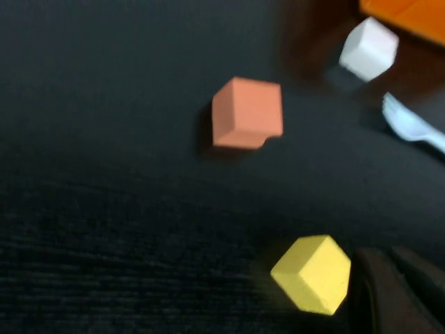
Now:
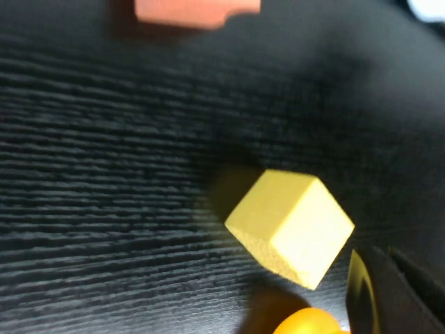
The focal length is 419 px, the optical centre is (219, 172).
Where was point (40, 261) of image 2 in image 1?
[156, 281]
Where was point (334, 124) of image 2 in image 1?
[347, 212]
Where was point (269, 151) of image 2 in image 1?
[299, 226]
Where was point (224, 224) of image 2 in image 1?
[270, 273]
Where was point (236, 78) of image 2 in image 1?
[274, 178]
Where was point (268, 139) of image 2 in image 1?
[298, 218]
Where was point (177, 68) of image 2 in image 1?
[237, 172]
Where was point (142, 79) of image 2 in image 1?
[217, 177]
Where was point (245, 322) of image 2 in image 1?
out of view
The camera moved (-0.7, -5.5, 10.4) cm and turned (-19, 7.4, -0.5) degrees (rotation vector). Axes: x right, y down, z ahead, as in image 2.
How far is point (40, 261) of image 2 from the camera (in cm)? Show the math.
Match in image 1: (156, 281)
Lens distortion: small
With the camera's turn undone = (156, 281) rotated by (19, -7.4, 0.5) degrees = (101, 140)
Parallax in y = 140 - 261 = -121 px
Pixels from centre = 140 - 172 = -32 px
Depth = (focal length * move down - pixels from centre * move ahead) / parallax = (419 * (-5.5) - (-32) * 10.4) / (-121) = (-2304.5 - (-332.8)) / (-121) = -1971.7 / (-121) = 16.3 cm
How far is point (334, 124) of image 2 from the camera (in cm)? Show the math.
Match in image 1: (347, 212)
Lens distortion: small
With the camera's turn undone = (347, 212) rotated by (19, -7.4, 0.5) degrees = (292, 73)
Parallax in y = 73 - 124 = -51 px
Pixels from centre = 73 - 172 = -99 px
Depth = (focal length * move down - pixels from centre * move ahead) / parallax = (419 * (-5.5) - (-99) * 10.4) / (-51) = (-2304.5 - (-1029.6)) / (-51) = -1274.9 / (-51) = 25.0 cm
